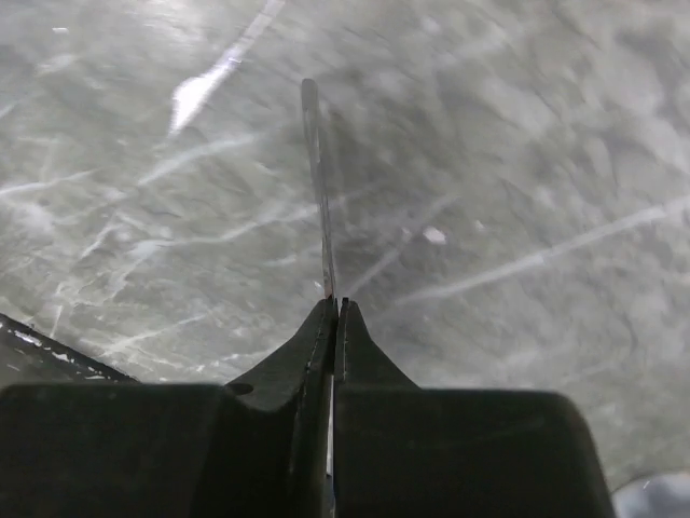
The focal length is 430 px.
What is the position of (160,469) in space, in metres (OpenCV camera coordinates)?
(-0.014, 0.015, 0.030)

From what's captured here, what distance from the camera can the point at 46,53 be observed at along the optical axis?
0.362ft

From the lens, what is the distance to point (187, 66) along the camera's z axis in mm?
114

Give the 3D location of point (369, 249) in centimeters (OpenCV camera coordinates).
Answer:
(0.6, -0.2, 15.0)

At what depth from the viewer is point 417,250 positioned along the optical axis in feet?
0.496

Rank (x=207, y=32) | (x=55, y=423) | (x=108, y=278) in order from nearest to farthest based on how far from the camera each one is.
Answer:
(x=55, y=423)
(x=207, y=32)
(x=108, y=278)

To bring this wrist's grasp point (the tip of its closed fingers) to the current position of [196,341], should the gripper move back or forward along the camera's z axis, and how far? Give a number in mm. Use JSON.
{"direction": "forward", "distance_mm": 20}

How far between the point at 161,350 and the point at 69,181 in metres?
0.074

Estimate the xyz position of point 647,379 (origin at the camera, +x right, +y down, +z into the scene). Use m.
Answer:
(0.140, 0.058, 0.200)

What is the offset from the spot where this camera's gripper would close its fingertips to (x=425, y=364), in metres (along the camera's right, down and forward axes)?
(0.037, 0.028, 0.035)

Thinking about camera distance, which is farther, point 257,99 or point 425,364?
point 425,364

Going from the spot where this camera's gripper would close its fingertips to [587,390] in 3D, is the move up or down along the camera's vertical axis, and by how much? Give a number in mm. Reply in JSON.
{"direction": "down", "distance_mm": 45}

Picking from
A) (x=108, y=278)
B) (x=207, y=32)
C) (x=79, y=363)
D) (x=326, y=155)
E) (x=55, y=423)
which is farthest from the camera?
(x=79, y=363)

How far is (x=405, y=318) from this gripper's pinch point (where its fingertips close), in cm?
3.4

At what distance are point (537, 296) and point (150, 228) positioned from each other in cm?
14.5

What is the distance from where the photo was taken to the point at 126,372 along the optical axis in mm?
177

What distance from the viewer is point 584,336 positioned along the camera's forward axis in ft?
0.592

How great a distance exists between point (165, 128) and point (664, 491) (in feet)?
1.059

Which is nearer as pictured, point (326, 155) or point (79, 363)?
point (326, 155)

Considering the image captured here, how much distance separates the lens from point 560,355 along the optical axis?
0.187 m

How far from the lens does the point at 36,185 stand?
5.11 inches

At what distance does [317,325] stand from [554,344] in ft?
0.391

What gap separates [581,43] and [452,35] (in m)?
0.037

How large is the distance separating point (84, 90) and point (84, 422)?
115 millimetres

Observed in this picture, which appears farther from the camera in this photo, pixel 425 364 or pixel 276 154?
pixel 425 364

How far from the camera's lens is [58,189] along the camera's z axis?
0.131 metres

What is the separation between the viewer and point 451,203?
0.142m
